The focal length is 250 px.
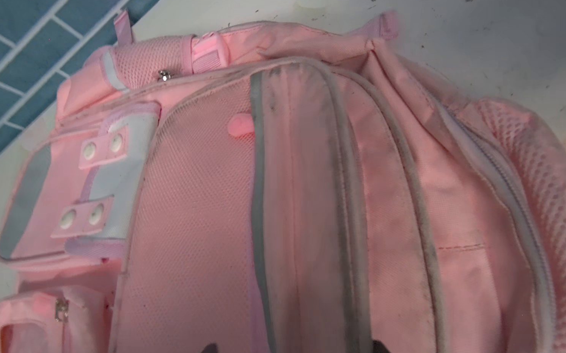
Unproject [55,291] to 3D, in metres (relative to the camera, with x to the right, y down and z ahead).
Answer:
(-0.163, 0.078, 0.180)

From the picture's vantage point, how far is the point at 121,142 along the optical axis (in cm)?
22.0

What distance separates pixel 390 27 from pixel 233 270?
233 millimetres

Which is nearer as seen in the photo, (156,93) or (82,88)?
(156,93)

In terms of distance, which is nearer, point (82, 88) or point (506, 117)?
point (506, 117)

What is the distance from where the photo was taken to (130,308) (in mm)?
143

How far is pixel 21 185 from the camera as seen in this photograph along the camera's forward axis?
0.863 feet

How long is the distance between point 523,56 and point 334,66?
15.0cm

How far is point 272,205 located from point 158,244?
8.2 centimetres

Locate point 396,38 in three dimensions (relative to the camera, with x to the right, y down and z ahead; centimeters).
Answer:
(9.9, -11.1, 23.2)

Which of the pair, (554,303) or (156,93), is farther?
(156,93)

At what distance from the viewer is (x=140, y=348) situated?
0.431 ft

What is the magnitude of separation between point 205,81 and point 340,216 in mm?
155

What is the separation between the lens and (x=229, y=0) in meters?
0.316

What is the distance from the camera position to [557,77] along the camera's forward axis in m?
0.182

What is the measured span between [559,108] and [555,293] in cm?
13.8

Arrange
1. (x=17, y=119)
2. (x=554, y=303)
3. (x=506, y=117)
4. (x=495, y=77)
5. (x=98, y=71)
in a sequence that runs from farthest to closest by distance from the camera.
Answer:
(x=17, y=119)
(x=98, y=71)
(x=495, y=77)
(x=506, y=117)
(x=554, y=303)

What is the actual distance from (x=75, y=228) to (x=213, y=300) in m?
0.145

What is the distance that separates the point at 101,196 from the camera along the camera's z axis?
20.5 cm

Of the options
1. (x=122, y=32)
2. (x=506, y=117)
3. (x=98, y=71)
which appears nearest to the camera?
(x=506, y=117)

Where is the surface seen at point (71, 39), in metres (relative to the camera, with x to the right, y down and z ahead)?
(-0.289, -0.174, 0.382)

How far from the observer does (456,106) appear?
0.139 m

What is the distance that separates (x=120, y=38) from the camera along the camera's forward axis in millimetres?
369
